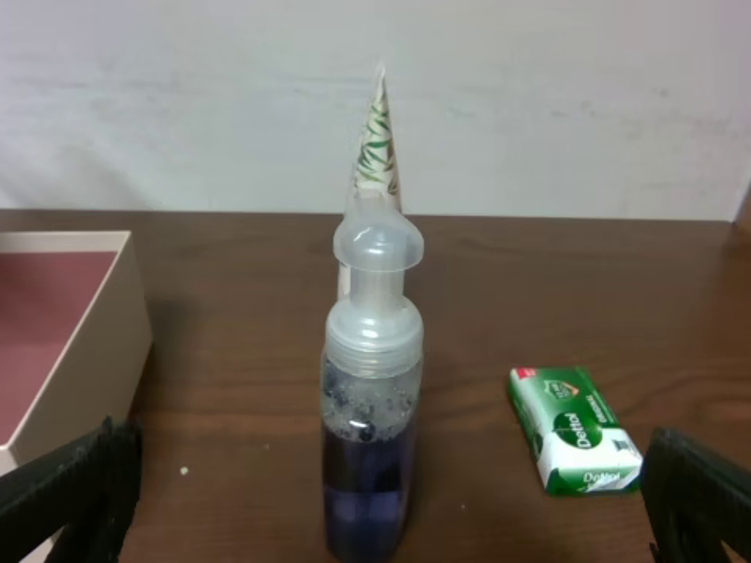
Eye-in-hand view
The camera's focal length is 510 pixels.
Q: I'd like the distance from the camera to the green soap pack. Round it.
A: Around 11 in.
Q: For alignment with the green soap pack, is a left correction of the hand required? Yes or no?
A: no
